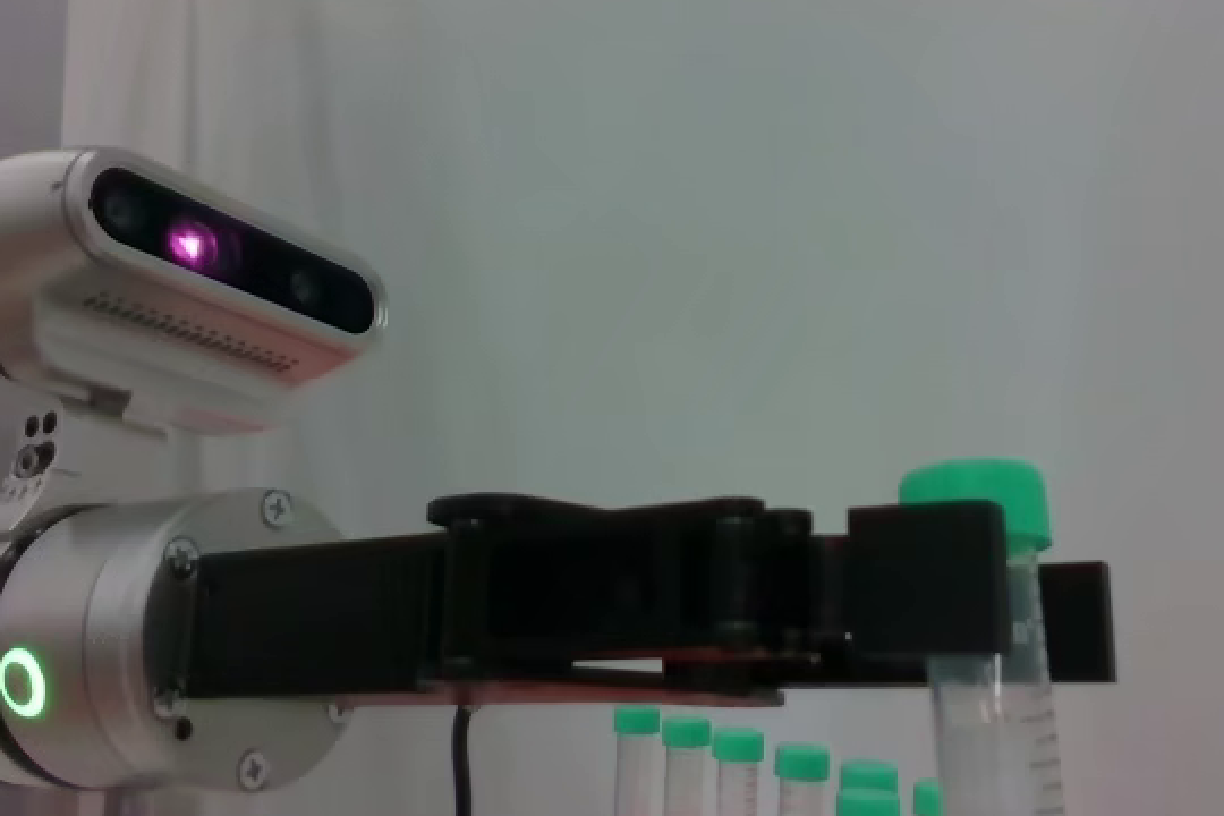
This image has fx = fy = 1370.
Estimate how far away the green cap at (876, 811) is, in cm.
51.7
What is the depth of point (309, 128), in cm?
104.1
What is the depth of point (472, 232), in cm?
90.1
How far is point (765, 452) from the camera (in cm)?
72.7
